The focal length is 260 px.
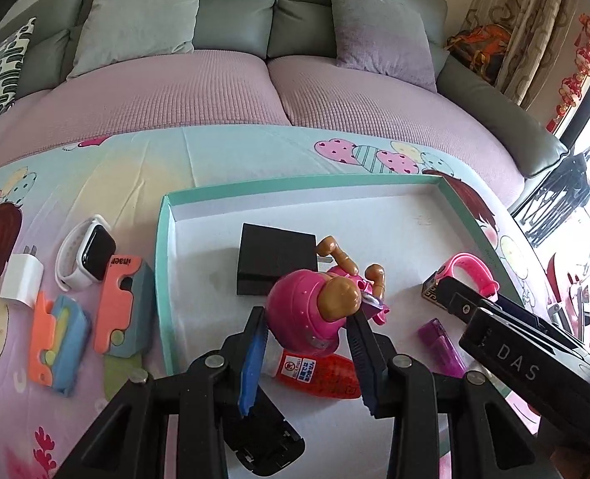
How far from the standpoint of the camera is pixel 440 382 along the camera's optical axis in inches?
2.56

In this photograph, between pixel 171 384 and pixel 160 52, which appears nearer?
pixel 171 384

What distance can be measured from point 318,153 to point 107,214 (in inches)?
9.27

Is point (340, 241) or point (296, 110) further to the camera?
point (296, 110)

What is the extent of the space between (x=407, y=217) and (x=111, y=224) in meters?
0.286

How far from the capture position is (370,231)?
0.738 feet

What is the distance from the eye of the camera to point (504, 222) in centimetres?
28.5

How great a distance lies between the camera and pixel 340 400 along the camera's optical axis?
0.137 meters

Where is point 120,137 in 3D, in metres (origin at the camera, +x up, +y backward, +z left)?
(0.137, -0.260, 0.232)

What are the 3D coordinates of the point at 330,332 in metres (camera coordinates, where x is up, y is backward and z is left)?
(-0.039, -0.100, -0.014)

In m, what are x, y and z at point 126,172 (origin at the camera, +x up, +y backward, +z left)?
(0.072, -0.220, 0.178)

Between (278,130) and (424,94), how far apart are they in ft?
2.053

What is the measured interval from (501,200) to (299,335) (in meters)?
0.842

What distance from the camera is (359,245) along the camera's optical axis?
0.213 m

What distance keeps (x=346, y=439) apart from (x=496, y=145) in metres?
0.863

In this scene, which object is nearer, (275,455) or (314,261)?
(275,455)

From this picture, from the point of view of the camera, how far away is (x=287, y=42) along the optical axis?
0.670 meters

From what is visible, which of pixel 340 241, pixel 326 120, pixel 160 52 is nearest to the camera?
pixel 340 241

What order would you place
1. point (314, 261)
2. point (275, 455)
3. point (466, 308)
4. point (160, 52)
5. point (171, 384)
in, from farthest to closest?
point (160, 52) → point (314, 261) → point (466, 308) → point (275, 455) → point (171, 384)

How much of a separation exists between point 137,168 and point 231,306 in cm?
18.4

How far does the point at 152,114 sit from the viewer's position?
31.4 centimetres

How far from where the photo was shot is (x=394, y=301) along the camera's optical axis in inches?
7.35

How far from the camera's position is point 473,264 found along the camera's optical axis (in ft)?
0.536
